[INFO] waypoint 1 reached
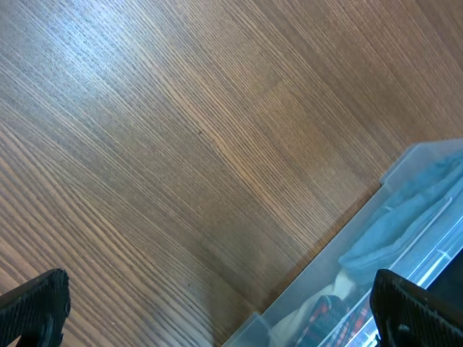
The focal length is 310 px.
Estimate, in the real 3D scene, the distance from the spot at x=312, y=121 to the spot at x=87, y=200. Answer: 239 mm
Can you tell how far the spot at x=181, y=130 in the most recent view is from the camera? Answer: 302 mm
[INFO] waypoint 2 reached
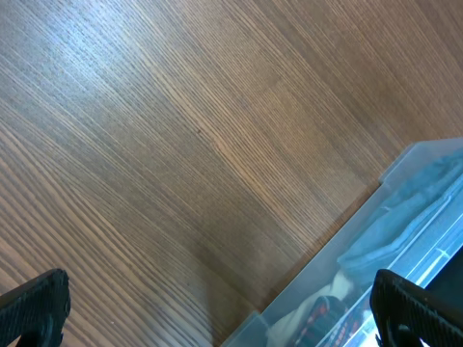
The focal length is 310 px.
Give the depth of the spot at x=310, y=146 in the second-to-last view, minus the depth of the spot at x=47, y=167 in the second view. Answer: 63 mm
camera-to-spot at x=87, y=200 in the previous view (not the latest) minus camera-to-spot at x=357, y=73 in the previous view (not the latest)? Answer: -57 mm
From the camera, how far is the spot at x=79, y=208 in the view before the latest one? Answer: 286 mm
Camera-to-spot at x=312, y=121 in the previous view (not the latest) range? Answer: 336 mm
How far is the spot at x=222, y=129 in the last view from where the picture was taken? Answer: 312 mm
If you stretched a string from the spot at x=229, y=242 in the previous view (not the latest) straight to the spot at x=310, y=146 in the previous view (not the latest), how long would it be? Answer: 132 mm
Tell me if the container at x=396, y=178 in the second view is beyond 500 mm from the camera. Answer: no
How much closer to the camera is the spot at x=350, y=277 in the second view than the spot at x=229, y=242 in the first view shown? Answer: 50 mm
